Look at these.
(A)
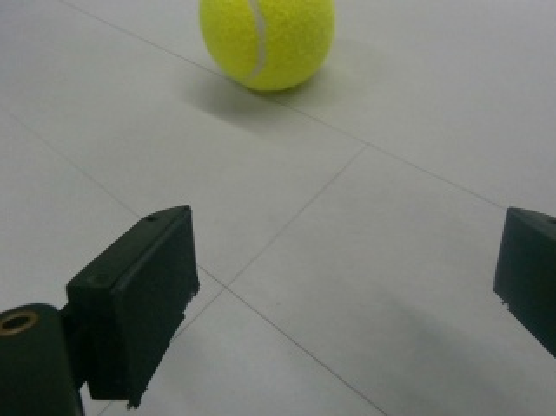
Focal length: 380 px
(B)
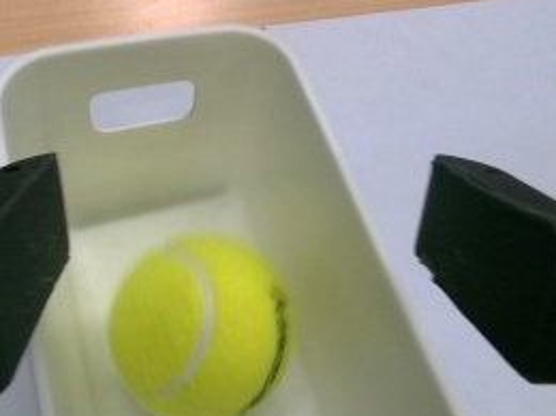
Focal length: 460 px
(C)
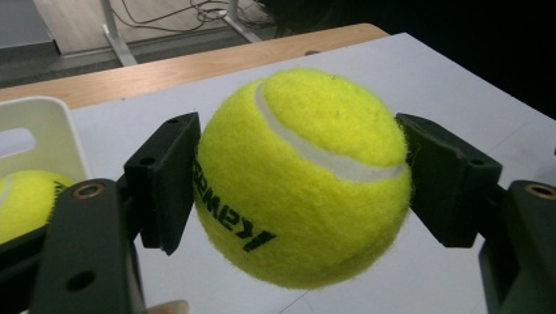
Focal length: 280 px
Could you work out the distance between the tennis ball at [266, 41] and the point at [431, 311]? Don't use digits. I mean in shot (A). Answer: thirteen centimetres
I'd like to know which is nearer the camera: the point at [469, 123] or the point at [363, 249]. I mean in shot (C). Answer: the point at [363, 249]
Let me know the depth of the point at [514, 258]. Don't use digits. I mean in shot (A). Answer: eight centimetres
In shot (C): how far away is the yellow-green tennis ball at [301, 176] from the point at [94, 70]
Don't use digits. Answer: one hundred seventy-two centimetres
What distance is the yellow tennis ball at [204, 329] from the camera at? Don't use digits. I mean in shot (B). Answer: fourteen centimetres
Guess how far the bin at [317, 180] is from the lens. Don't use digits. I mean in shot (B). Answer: sixteen centimetres
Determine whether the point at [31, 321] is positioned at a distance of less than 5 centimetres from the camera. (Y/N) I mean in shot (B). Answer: N
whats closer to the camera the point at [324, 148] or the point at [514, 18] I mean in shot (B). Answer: the point at [324, 148]
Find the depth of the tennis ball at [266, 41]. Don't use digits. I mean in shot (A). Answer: sixteen centimetres
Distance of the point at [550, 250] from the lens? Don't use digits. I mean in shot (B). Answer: eight centimetres
